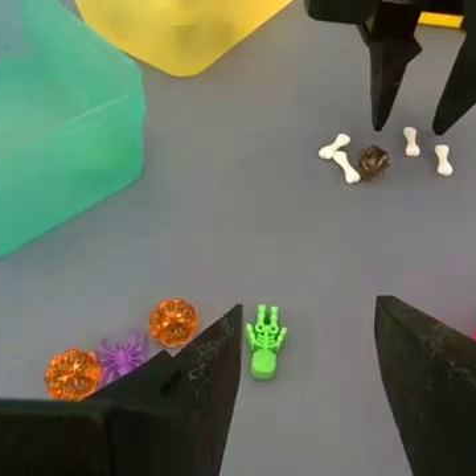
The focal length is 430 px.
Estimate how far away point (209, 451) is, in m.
0.070
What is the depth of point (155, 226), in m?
0.245
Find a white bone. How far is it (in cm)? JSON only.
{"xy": [341, 140], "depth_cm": 28.7}
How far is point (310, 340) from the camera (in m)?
0.214
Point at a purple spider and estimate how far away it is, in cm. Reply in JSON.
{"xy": [120, 357], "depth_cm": 19.8}
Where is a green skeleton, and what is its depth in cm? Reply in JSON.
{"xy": [265, 337], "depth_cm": 20.4}
